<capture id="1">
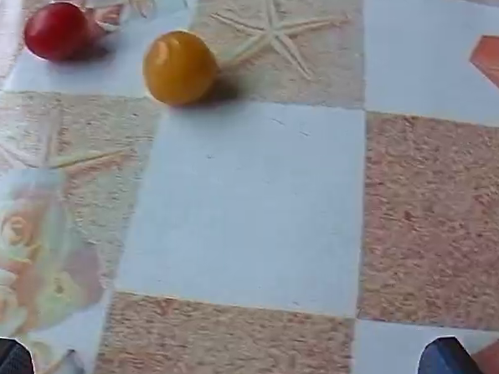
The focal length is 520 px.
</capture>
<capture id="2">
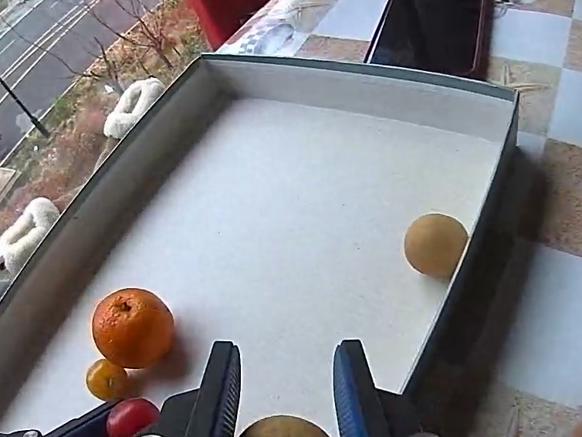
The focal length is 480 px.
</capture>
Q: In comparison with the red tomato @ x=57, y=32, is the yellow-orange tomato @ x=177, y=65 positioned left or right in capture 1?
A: Right.
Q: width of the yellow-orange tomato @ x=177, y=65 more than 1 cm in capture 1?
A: Yes.
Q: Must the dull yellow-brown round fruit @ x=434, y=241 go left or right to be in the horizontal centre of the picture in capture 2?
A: Left.
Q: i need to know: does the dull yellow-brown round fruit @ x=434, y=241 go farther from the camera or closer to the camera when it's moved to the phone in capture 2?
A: Farther.
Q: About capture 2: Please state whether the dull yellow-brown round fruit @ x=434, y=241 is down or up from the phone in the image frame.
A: Down.
